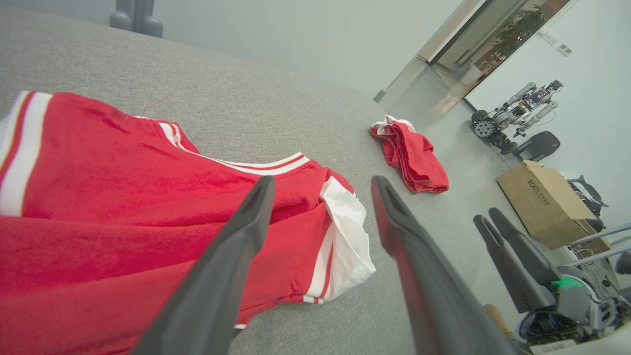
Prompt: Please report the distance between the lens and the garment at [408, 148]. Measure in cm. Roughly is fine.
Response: 41 cm

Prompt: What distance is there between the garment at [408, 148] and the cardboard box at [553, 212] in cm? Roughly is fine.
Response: 207 cm

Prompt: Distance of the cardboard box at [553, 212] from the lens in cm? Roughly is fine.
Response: 169 cm

